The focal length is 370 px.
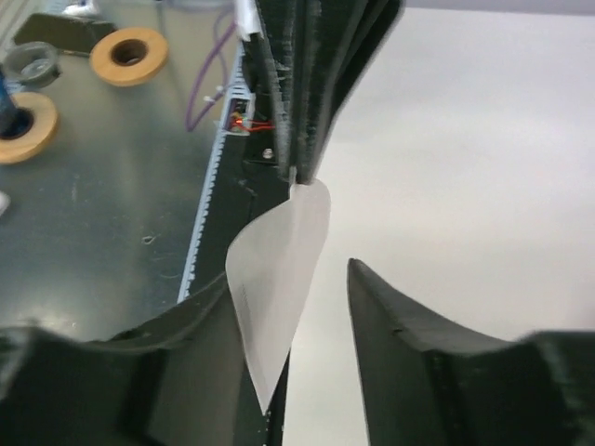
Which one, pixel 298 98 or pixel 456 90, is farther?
pixel 456 90

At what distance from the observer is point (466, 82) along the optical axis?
57.9 cm

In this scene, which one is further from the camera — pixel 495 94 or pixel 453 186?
pixel 495 94

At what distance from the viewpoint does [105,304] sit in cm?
44.2

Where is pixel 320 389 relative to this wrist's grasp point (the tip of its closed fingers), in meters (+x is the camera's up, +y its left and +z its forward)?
(-0.167, -0.022, 0.254)

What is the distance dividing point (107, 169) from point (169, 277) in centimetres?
19.6

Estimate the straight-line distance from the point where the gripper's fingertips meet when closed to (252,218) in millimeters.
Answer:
341

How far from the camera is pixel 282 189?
1.641 feet

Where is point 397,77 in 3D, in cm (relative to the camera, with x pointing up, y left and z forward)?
(23.9, -15.5, 58.6)

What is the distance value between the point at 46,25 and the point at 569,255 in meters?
0.900

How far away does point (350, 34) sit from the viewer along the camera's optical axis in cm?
10.1

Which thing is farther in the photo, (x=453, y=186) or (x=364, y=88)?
(x=364, y=88)

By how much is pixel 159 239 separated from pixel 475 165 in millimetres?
448

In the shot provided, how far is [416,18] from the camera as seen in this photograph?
0.642 meters

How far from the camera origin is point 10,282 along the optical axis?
455 millimetres

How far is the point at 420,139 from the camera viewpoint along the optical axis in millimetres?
535

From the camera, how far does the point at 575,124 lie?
0.542 metres

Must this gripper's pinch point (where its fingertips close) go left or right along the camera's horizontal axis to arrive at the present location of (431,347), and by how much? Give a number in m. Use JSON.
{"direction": "right", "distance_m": 0.023}

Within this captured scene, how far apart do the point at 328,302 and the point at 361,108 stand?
0.305 meters

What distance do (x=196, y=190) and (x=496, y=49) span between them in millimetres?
546

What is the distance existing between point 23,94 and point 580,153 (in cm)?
83.0

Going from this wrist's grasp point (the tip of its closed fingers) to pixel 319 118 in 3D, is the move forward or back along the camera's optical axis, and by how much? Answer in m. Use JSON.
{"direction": "back", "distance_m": 0.032}

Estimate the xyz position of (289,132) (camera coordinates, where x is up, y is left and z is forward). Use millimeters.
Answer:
(31, 4, 120)

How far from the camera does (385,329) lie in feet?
0.277

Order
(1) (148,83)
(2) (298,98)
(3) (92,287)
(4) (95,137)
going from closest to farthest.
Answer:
(2) (298,98) < (3) (92,287) < (4) (95,137) < (1) (148,83)

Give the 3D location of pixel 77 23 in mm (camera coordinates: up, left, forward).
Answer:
(354, 394, 632)

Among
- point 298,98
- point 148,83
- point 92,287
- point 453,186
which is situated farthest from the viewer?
point 148,83
